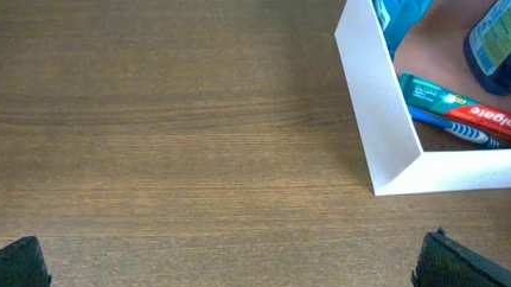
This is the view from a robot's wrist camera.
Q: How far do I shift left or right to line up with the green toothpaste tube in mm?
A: Right 192 millimeters.
